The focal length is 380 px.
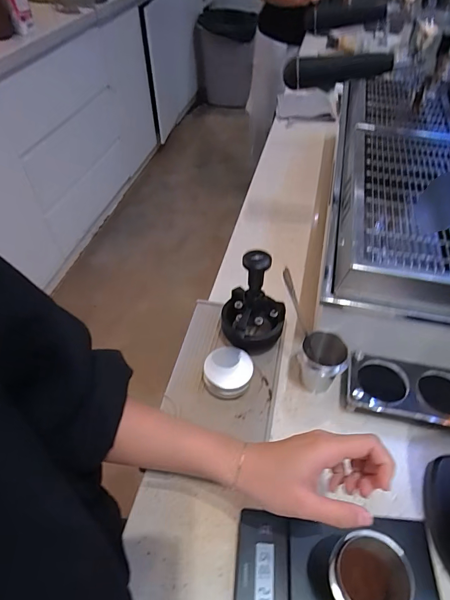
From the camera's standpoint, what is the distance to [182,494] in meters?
0.401

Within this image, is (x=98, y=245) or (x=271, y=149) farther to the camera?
(x=98, y=245)

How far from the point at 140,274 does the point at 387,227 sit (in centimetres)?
150.0

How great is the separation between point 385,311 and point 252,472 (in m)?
0.257

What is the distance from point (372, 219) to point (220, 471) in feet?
1.167

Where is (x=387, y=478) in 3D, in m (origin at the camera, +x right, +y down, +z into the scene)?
(0.121, 0.134, 0.265)

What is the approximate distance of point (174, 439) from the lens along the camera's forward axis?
11.86 inches

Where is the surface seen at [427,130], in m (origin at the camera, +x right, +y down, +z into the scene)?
(0.339, -0.279, 0.644)

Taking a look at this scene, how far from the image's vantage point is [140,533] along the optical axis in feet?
1.224

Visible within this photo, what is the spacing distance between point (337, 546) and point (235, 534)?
0.124 metres

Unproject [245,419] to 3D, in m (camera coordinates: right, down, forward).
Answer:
(0.026, 0.151, 0.459)

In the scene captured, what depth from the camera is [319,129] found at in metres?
1.003

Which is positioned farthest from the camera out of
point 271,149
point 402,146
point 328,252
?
point 271,149

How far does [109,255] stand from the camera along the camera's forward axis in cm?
187.8

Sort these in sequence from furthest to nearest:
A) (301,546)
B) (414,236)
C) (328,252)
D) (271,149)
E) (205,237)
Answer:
(205,237)
(271,149)
(328,252)
(414,236)
(301,546)

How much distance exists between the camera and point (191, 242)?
188.7 centimetres

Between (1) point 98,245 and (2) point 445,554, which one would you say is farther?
(1) point 98,245

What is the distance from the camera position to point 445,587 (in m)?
0.336

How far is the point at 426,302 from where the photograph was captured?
0.436m

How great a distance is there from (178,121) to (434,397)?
255.4 cm

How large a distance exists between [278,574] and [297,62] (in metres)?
0.545

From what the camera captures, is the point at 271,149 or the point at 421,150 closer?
the point at 421,150

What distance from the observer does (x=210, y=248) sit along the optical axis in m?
1.811
